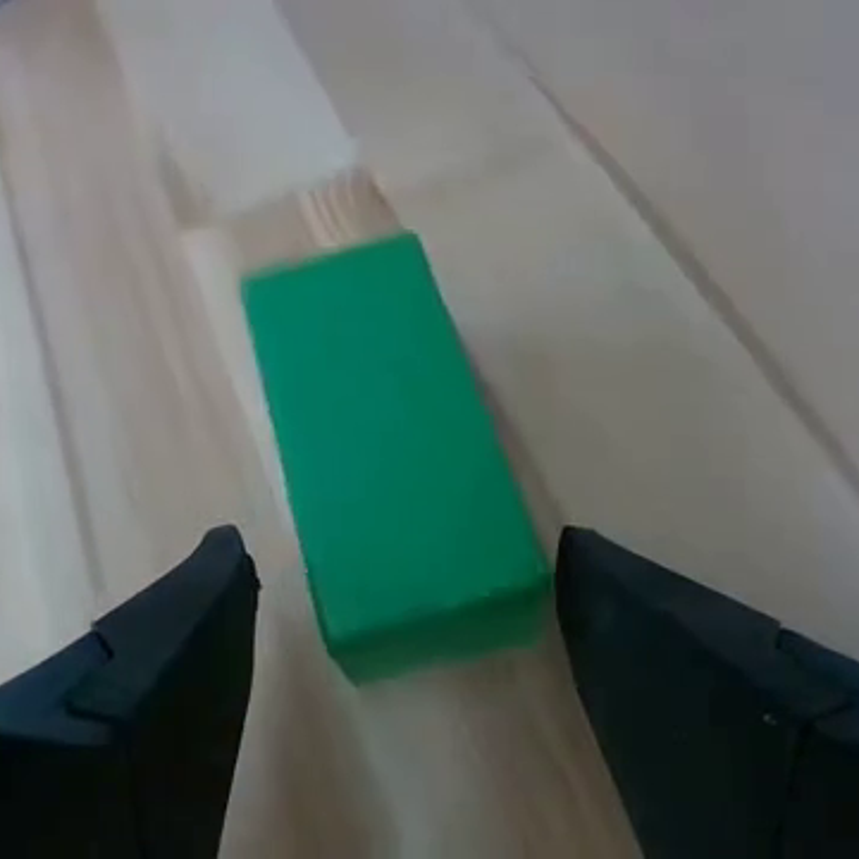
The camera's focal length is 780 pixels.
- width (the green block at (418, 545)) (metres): 0.028
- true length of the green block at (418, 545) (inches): 2.5
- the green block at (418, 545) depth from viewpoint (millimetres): 99
